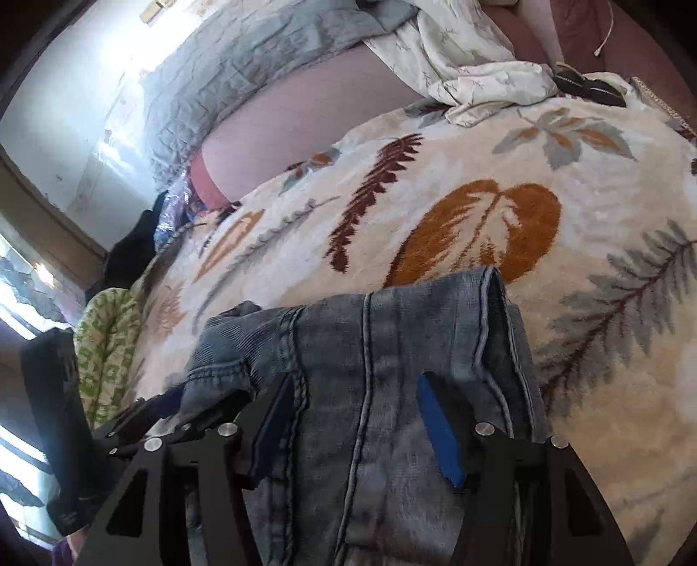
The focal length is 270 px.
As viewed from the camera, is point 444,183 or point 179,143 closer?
point 444,183

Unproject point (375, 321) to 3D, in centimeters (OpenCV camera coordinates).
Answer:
(1.0, 0.7, 12.4)

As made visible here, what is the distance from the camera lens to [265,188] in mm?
454

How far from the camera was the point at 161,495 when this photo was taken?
0.143 ft

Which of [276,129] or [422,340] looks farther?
[276,129]

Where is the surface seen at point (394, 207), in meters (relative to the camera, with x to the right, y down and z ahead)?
(0.038, -0.093, 0.234)

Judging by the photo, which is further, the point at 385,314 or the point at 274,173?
the point at 274,173

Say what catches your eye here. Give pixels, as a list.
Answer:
- grey quilt (244, 65)

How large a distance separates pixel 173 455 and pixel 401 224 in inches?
8.63

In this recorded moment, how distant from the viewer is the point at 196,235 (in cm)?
51.9

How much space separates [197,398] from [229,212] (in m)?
0.461

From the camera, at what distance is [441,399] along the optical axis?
0.090 m

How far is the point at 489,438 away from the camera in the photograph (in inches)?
2.66

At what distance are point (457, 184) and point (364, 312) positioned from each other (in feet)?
0.539

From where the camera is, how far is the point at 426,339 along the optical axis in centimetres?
11.5

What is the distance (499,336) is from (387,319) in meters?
0.051

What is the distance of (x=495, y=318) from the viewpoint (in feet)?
0.332

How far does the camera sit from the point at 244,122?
1.285 ft
